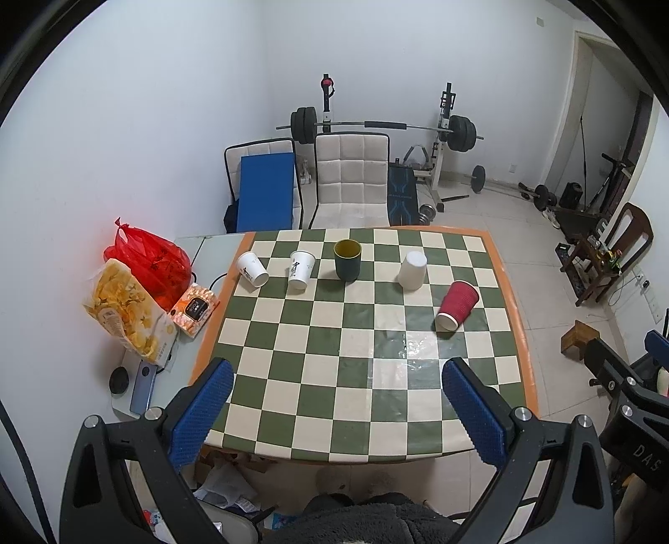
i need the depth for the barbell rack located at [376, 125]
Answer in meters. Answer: 1.720 meters.
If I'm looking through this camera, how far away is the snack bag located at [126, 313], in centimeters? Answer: 43.4 centimeters.
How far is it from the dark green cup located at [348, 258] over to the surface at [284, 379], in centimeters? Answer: 32.2 centimeters.
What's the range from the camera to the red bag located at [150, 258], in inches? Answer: 23.1 inches.
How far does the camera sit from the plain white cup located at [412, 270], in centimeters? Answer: 63.2 centimeters.
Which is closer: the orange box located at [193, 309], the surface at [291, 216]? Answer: The orange box located at [193, 309].
